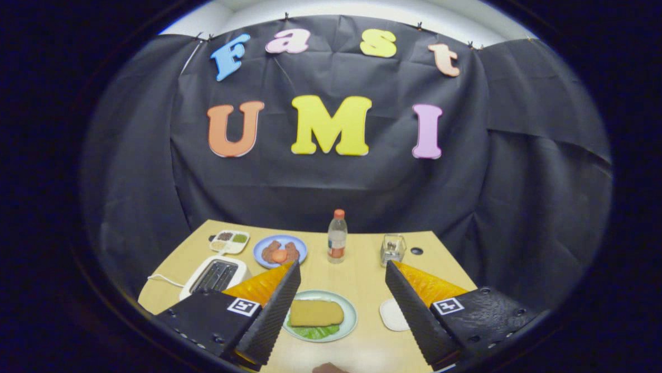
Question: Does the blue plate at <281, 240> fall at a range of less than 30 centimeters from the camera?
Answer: No

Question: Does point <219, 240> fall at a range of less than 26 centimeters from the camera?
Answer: No

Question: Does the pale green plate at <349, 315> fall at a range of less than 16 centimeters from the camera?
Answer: No

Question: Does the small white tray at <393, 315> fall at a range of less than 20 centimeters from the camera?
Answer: No

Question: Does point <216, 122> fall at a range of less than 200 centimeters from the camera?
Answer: Yes

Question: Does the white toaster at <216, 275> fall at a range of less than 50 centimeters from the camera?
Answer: Yes

